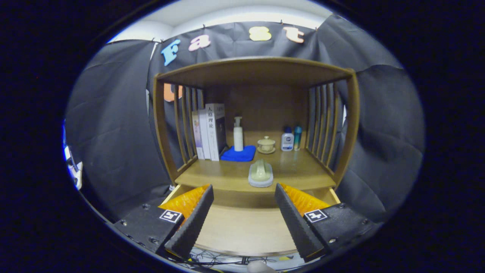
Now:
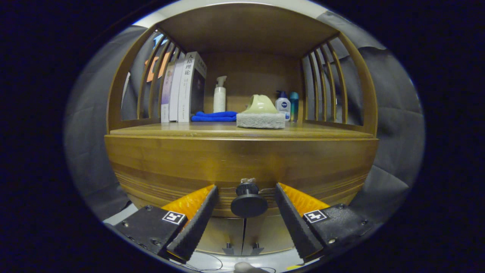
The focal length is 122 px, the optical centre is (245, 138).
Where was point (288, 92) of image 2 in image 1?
[293, 126]
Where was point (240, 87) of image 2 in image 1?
[255, 120]
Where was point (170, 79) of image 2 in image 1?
[198, 129]
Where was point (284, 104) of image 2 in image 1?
[288, 138]
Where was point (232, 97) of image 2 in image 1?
[248, 132]
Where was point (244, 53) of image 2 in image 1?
[255, 88]
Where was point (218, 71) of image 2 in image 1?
[235, 108]
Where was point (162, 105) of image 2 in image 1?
[197, 147]
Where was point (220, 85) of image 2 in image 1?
[237, 124]
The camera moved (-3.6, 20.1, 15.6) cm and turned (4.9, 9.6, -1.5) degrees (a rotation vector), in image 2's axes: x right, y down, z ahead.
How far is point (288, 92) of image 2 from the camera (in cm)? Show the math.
In image 1: (293, 126)
Lens distortion: too large to triangulate
Estimated depth ≈ 46.1 cm
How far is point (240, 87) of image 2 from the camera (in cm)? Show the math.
In image 1: (255, 120)
Lens distortion: too large to triangulate
Estimated depth ≈ 45.2 cm
